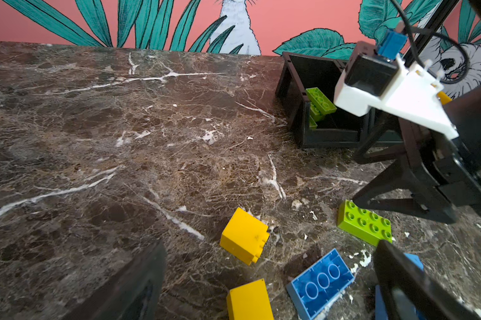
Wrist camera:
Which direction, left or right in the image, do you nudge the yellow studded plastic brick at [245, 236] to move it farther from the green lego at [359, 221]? left
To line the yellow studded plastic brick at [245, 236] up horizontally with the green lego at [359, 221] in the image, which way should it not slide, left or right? left
